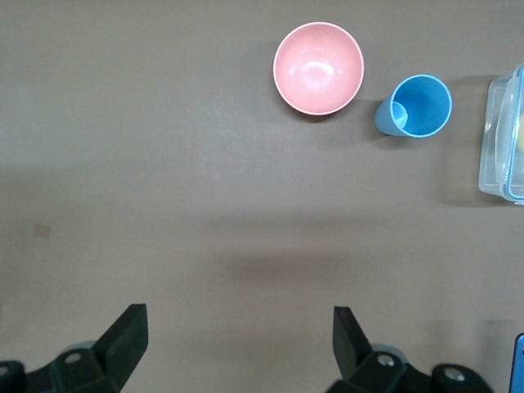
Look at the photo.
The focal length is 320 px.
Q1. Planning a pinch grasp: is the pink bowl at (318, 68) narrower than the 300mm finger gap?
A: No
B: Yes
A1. B

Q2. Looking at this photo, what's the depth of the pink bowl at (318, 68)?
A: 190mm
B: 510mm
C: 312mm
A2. B

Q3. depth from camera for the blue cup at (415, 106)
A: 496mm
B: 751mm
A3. A

